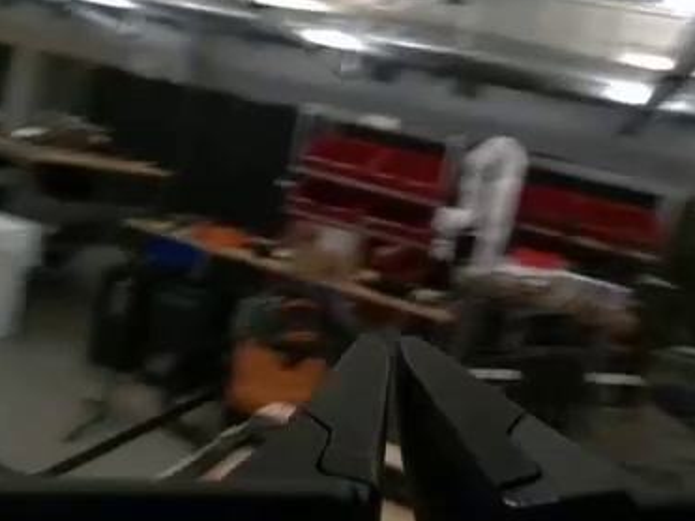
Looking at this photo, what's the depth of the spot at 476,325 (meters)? 2.867 m
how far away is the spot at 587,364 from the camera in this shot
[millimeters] 634 mm
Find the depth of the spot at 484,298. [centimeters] 282.3 cm
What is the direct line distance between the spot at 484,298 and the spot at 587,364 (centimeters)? 222.3 cm
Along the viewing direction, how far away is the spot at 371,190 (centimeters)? 469.6 cm
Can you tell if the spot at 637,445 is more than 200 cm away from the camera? yes
